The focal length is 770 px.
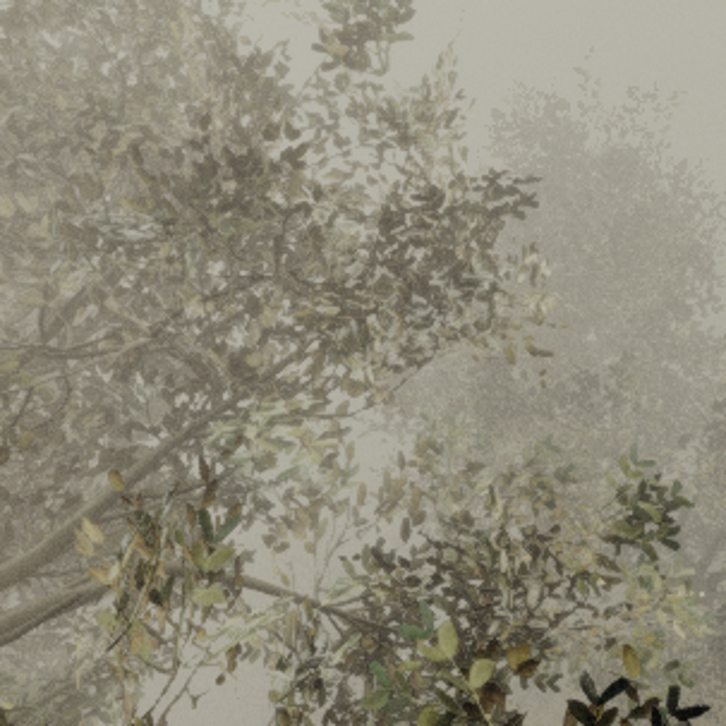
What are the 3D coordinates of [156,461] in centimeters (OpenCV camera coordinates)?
(-187, 80, 723)

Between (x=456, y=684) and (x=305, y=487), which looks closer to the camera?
(x=456, y=684)

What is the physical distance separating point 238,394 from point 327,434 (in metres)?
0.92

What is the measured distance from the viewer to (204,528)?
4.34 metres

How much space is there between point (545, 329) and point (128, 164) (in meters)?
16.8

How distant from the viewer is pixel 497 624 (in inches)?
356

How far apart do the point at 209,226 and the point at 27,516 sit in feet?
17.7

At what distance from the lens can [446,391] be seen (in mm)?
17913

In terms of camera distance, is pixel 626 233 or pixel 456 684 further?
pixel 626 233

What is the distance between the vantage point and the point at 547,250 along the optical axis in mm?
17456

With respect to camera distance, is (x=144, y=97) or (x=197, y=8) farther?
(x=197, y=8)

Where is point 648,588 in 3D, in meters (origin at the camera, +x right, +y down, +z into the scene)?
(2.59, 1.94, 7.44)

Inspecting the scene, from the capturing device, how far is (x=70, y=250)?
614 centimetres

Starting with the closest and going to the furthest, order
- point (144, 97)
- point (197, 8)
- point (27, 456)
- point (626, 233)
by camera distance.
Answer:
1. point (144, 97)
2. point (197, 8)
3. point (27, 456)
4. point (626, 233)

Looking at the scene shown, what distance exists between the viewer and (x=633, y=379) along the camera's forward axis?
582 inches

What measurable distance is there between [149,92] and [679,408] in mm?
18721

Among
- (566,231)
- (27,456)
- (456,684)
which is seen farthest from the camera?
(566,231)

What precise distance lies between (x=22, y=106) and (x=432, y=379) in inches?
583

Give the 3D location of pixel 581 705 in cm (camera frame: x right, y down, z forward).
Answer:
(96, 145, 370)

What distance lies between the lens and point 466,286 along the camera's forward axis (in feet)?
21.3

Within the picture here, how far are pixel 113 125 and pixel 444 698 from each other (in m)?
5.40

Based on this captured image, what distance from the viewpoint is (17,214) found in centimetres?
718
